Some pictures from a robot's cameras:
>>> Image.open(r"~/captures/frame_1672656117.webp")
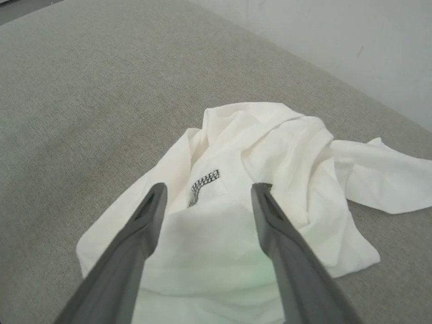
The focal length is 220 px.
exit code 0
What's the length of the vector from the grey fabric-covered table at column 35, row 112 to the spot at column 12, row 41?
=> 170 millimetres
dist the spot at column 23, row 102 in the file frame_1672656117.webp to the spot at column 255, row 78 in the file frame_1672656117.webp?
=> 283 millimetres
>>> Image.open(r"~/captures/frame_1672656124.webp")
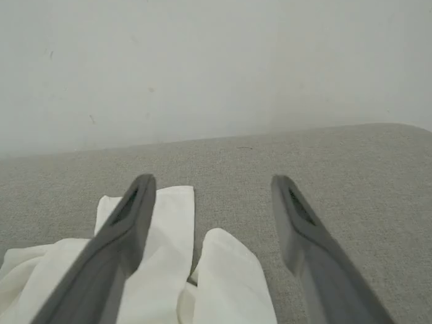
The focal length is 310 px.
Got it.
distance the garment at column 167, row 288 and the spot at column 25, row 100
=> 507 millimetres
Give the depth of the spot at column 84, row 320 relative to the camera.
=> 63 millimetres
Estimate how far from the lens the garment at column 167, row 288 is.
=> 211 millimetres
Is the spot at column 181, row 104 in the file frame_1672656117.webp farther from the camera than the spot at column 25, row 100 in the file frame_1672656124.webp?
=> no
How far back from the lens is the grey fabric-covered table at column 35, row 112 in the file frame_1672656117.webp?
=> 237 millimetres
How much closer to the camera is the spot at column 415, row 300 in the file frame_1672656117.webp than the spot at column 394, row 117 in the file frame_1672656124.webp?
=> 412 millimetres
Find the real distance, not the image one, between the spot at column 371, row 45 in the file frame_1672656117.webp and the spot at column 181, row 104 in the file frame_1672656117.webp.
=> 370 millimetres
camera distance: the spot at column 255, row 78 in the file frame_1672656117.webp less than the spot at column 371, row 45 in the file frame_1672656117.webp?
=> yes
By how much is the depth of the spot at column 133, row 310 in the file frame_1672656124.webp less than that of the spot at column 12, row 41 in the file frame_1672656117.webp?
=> 108 millimetres
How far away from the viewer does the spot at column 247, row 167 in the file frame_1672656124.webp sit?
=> 387 millimetres
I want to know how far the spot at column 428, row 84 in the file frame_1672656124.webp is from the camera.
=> 541 millimetres
